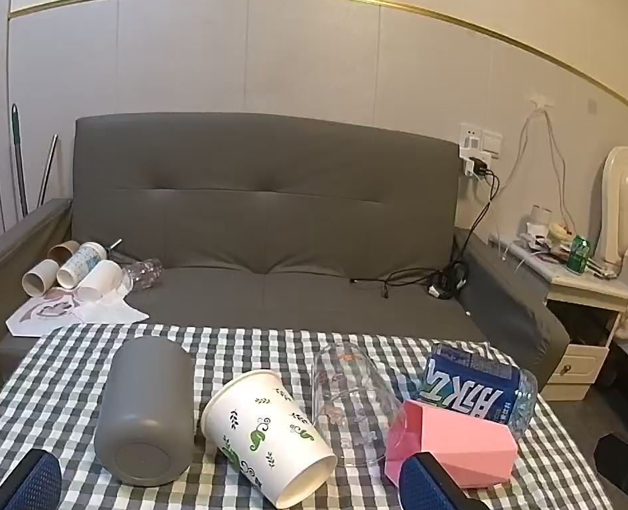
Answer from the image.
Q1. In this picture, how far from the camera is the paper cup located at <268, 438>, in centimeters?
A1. 24.0 cm

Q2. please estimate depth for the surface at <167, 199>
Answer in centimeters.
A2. 110.8 cm

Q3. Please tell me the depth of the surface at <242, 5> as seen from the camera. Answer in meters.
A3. 1.079 m

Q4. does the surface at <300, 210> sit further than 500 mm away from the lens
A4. yes

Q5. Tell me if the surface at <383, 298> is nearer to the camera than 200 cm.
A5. yes

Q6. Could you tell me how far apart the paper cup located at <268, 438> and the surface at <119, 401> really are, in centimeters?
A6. 10.1 cm

